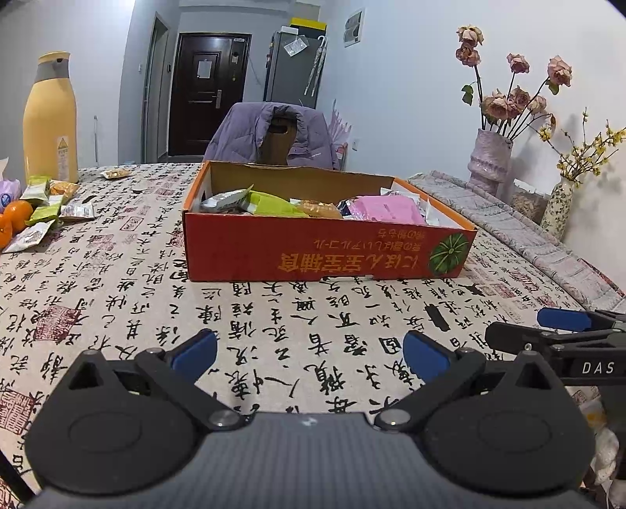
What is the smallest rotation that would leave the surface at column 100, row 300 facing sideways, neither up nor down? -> 90 degrees
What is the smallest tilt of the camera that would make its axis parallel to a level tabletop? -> 28 degrees
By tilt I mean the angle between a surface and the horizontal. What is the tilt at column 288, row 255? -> 87 degrees
